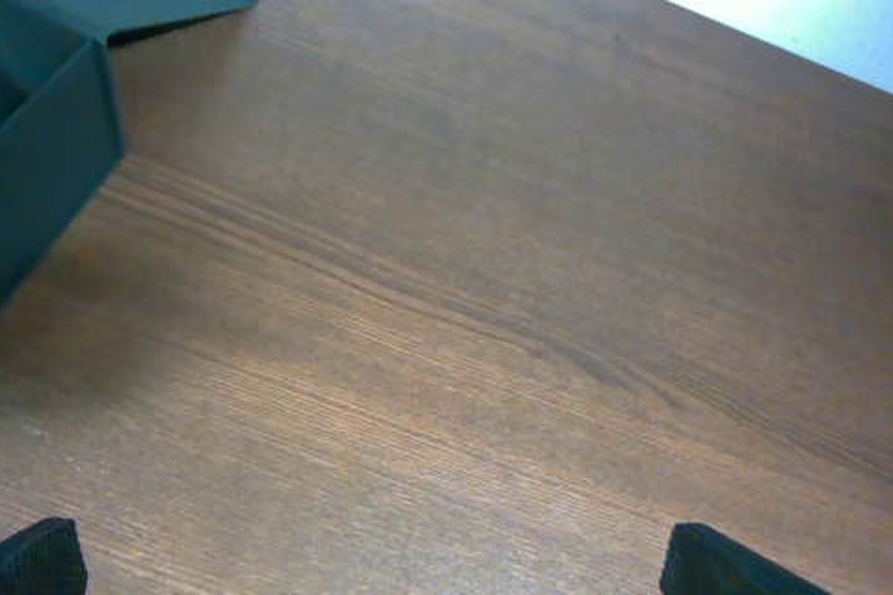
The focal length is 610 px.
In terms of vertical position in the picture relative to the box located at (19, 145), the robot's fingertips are further down.
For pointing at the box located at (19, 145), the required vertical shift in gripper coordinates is up.
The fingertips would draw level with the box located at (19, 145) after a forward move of 8.0 inches.
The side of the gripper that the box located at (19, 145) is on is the left.
